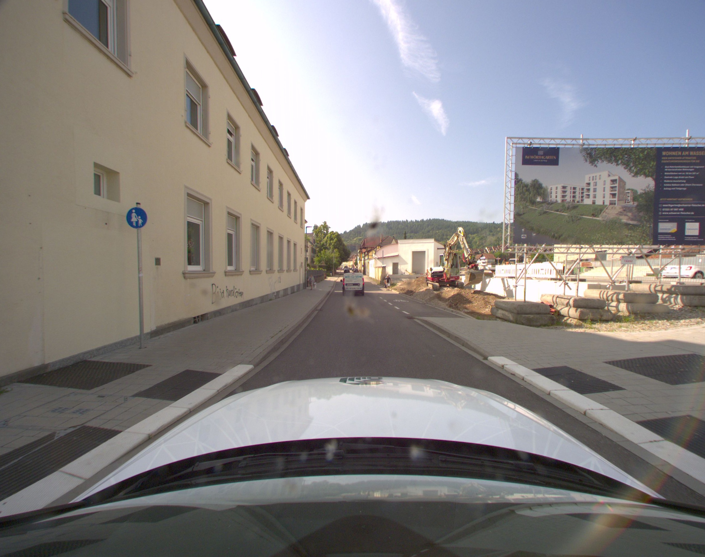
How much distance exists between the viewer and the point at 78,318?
4.36m

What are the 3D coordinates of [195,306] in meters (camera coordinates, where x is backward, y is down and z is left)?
(-7.69, 0.84, 4.72)

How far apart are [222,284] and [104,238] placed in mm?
4710

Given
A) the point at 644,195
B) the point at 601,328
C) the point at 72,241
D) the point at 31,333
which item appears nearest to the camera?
the point at 31,333

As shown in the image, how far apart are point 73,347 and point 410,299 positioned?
16.6 metres

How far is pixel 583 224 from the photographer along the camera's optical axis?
832 centimetres

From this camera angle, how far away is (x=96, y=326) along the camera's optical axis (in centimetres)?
467

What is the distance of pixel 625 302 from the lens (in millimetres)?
7947

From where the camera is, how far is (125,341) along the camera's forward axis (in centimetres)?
524

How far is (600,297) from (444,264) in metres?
9.86

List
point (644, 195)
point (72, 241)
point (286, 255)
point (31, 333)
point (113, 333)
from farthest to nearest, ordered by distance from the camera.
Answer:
1. point (286, 255)
2. point (644, 195)
3. point (113, 333)
4. point (72, 241)
5. point (31, 333)

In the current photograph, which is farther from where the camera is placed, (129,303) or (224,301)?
(224,301)

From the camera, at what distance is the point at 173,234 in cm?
667

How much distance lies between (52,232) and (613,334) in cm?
1042

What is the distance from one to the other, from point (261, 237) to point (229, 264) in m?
3.31

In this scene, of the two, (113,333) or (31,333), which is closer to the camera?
(31,333)

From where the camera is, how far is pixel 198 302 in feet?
25.7

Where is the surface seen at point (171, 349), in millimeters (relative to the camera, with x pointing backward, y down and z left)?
(-5191, 1402, 3661)

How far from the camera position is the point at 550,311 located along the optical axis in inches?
333

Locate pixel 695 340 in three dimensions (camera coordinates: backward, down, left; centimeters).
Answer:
(-487, 115, -624)

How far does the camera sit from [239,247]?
35.6ft

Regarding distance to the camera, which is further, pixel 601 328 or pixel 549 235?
pixel 549 235

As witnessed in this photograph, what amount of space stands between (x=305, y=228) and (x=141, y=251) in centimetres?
2181
